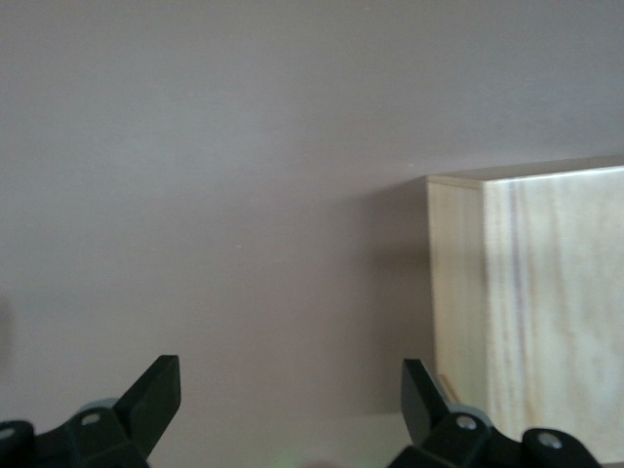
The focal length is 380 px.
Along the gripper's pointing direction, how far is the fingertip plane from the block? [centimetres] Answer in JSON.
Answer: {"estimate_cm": 22.7}
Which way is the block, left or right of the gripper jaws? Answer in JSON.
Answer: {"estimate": "right"}
